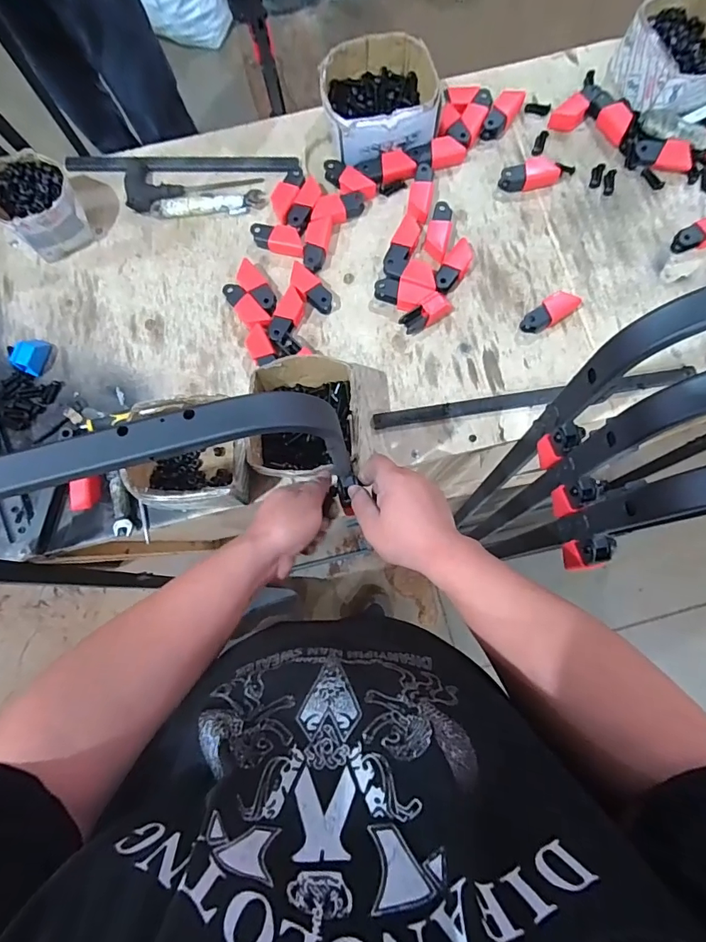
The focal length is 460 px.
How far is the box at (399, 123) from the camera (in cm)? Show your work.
Edge pixels: (367, 35), (404, 147)
Real size ≈ 18.9 cm
Size in the image = √((404 - 367)² + (147 - 35)²) = 118 px
Depth = focal length · real size / size in the image = 460 · 18.9 / 118 = 73.7 cm
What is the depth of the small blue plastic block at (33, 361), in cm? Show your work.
Edge pixels: (7, 357), (52, 357)
Real size ≈ 6.6 cm
Size in the image = 52 - 7 = 45 px
Depth = focal length · real size / size in the image = 460 · 6.6 / 45 = 67.5 cm
